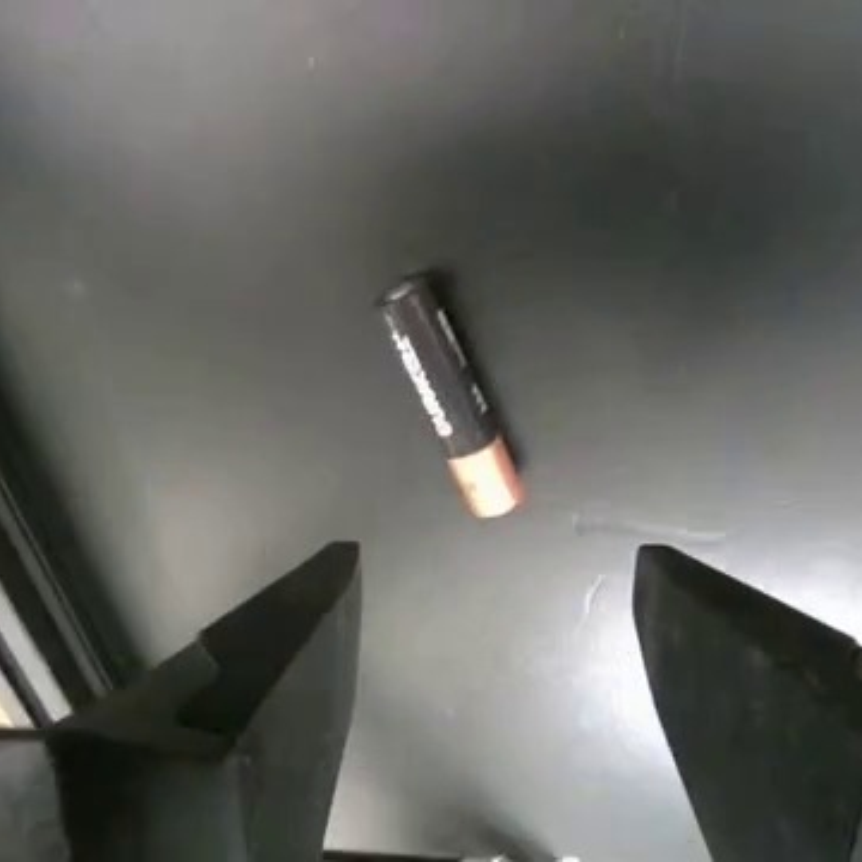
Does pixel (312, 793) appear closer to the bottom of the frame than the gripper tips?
yes
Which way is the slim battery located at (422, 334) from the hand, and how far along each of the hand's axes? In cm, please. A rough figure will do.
1 cm to the left, 3 cm up, 4 cm forward
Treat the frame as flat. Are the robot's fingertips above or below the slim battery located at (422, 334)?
below
